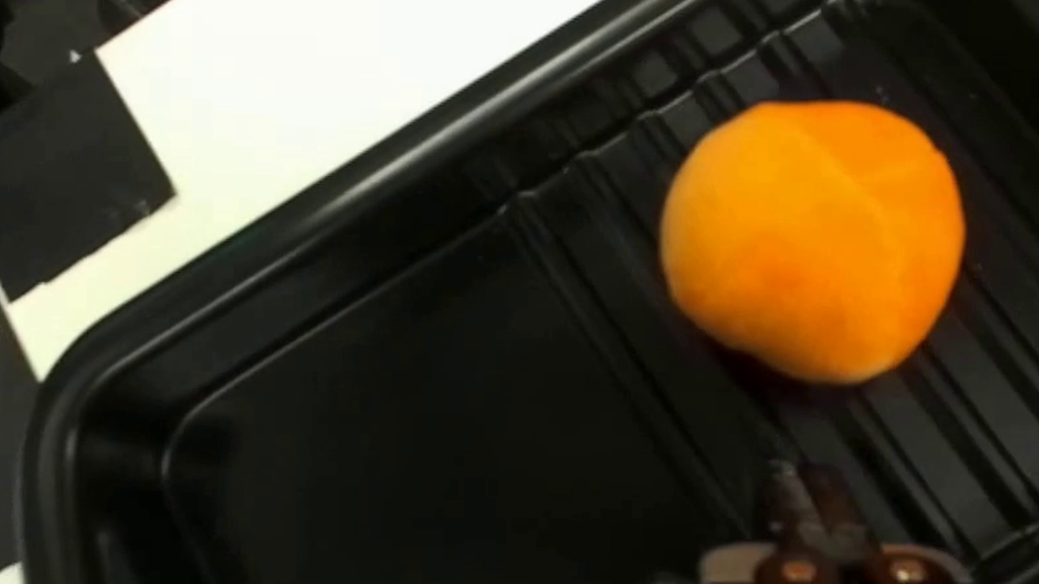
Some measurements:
**Question:** Which would the camera see as farther away: the black rectangular tray at column 336, row 495 or the plush toy at column 815, row 242?
**Answer:** the black rectangular tray

**Question:** To grasp the plush toy at column 815, row 242, what opening width is needed, in centimetres? Round it.
**Answer:** 6 cm

